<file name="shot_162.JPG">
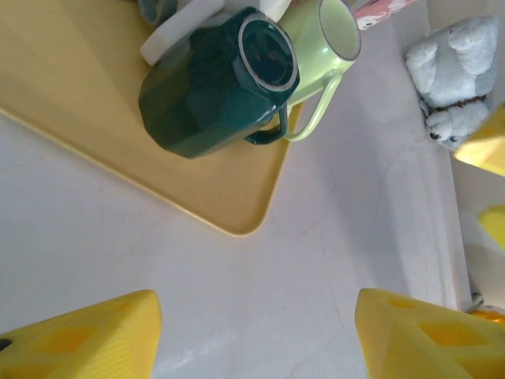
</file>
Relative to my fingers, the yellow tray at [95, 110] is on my left.
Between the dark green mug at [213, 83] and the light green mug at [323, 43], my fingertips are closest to the dark green mug.
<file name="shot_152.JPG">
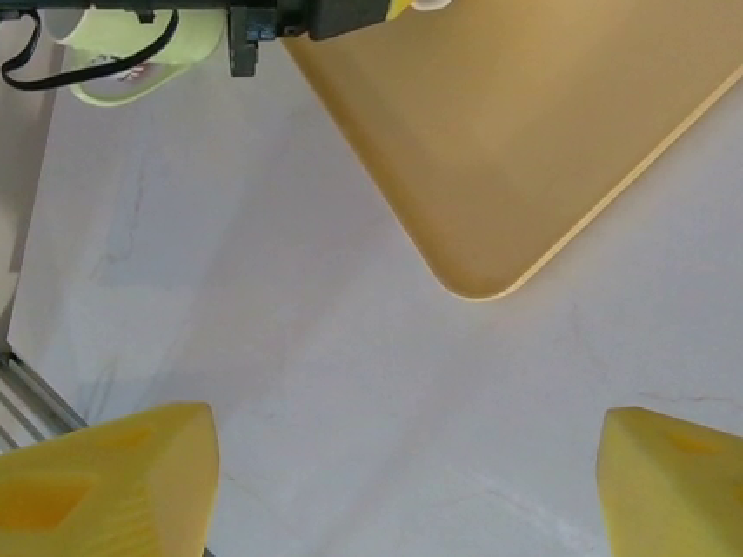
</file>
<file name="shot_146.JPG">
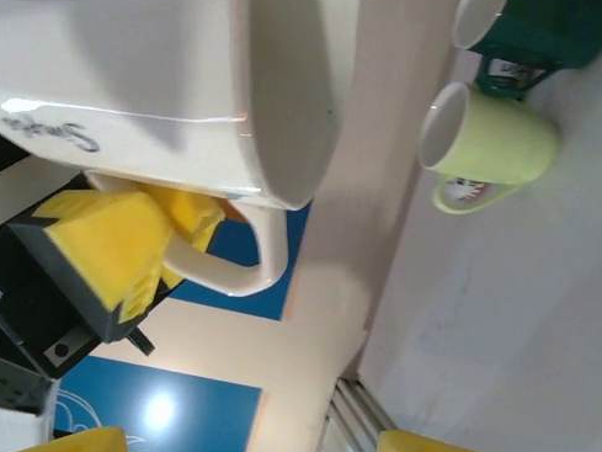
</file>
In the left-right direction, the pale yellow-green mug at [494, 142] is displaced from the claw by 215 mm to the right.
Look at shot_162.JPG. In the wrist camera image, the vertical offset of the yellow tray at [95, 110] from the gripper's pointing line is 26 mm up.
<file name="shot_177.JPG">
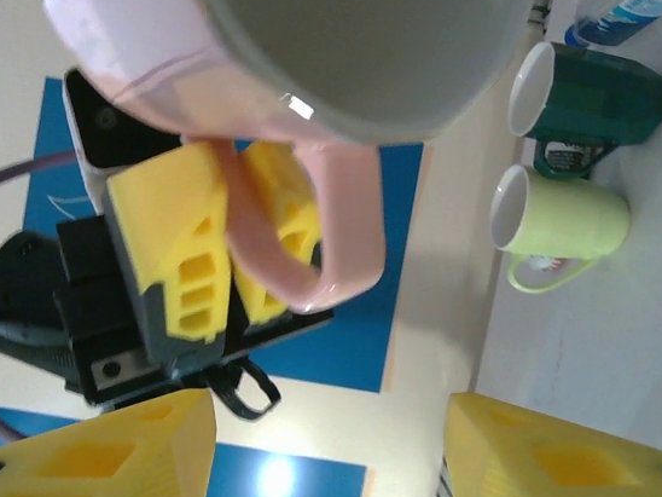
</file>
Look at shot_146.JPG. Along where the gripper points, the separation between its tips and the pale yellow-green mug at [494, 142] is 366 mm.
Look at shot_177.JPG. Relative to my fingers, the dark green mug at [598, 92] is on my right.
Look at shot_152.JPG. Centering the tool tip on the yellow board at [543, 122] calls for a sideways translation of 65 mm to the right.
